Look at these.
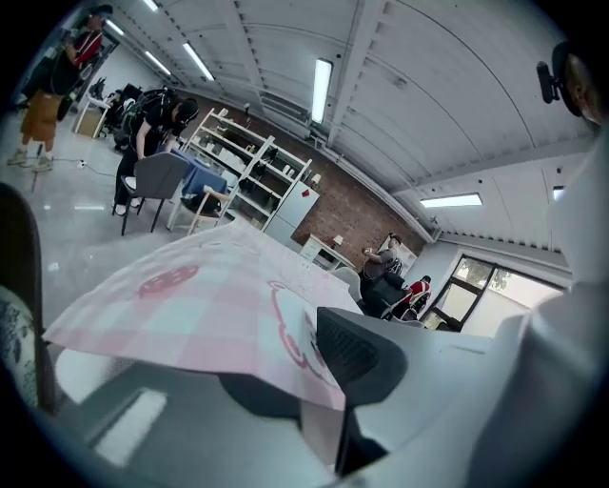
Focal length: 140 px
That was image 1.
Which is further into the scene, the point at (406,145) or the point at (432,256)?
the point at (432,256)
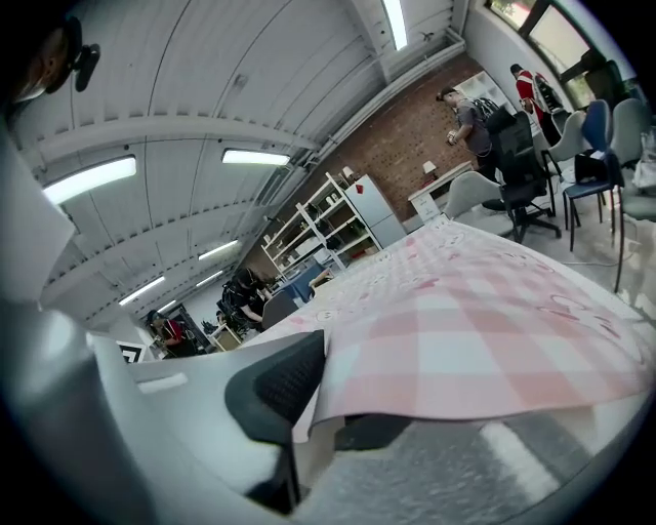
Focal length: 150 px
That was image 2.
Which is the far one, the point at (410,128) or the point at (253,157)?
the point at (410,128)
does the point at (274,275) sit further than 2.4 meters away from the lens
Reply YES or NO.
YES
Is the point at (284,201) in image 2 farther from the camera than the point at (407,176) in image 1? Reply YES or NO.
YES
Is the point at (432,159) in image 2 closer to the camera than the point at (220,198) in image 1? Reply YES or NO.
NO
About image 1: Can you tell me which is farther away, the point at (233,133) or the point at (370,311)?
the point at (233,133)
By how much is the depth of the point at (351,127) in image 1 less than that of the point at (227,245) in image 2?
1.64 meters
